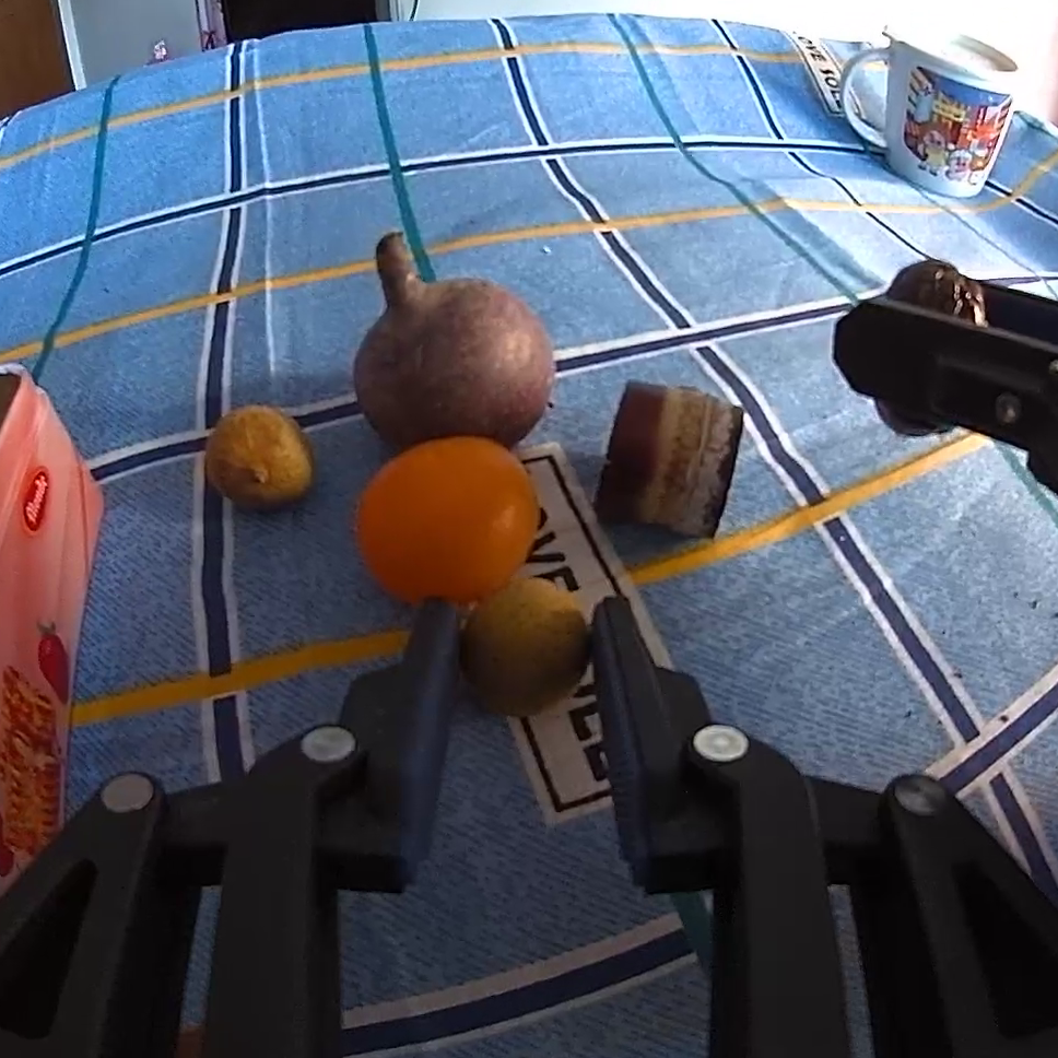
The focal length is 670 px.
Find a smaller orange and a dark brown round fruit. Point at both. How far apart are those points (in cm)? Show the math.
Smaller orange: at (448, 513), depth ≈ 13.1 cm
Dark brown round fruit: at (455, 360), depth ≈ 14.7 cm
Offset across the image ≈ 3.2 cm
Depth offset = 14.7 - 13.1 = 1.6 cm
Total distance = sqrt(offset across the image^2 + depth offset^2) = sqrt(3.2^2 + 1.6^2) = 3.6 cm
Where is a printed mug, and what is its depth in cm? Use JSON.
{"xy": [947, 98], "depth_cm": 29.7}
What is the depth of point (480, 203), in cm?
28.3
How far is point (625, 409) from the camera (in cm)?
14.9
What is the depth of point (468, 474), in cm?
13.5
